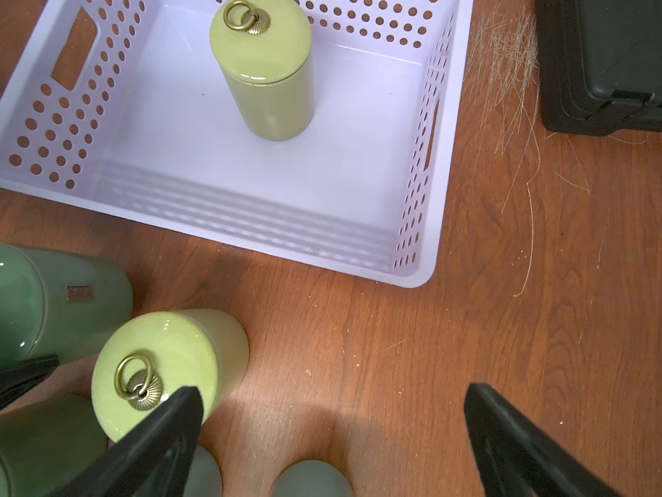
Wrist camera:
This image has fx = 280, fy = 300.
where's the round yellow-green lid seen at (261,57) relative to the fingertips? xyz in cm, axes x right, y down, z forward (-5.7, -18.3, 11.6)
